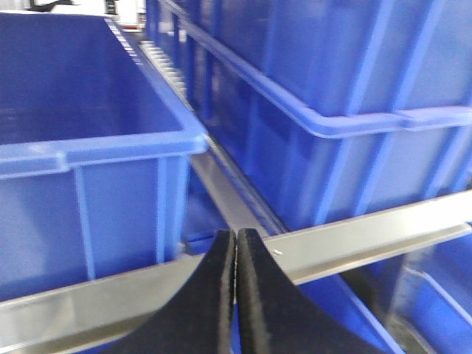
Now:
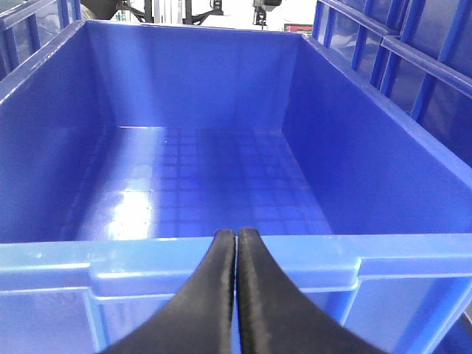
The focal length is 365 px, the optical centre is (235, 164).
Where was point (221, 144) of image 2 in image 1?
[45, 121]
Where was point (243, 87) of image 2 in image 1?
[59, 67]
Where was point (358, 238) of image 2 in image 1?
[69, 143]
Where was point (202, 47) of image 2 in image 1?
[9, 32]
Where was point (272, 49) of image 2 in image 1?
[80, 31]
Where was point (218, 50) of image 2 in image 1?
[26, 34]
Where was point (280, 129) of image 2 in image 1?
[106, 103]
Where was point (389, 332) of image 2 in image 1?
[125, 212]
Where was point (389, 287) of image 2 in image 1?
[101, 174]
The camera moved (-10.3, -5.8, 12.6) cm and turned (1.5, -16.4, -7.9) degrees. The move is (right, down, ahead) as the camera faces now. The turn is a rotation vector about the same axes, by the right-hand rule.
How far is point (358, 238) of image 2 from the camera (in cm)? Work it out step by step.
Match in image 1: (69, 143)
Lens distortion: small
With the camera's turn undone = (69, 143) rotated by (-1.5, 16.4, 7.9) degrees = (187, 140)
Parallax in x = 187 - 358 = -171 px
Pixels from centre = 187 - 235 = -48 px
Depth = (focal length · move right - pixels from centre · move ahead) / parallax = (365 · (-10.3) - (-48) · 12.6) / (-171) = (-3759.5 - (-604.8)) / (-171) = -3154.7 / (-171) = 18.4 cm
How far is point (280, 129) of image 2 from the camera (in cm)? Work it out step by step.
Match in image 1: (106, 103)
Lens distortion: small
With the camera's turn undone = (106, 103) rotated by (-1.5, 16.4, 7.9) degrees = (224, 107)
Parallax in x = 224 - 280 = -56 px
Pixels from centre = 224 - 235 = -11 px
Depth = (focal length · move right - pixels from centre · move ahead) / parallax = (365 · (-10.3) - (-11) · 12.6) / (-56) = (-3759.5 - (-138.6)) / (-56) = -3620.9 / (-56) = 64.7 cm
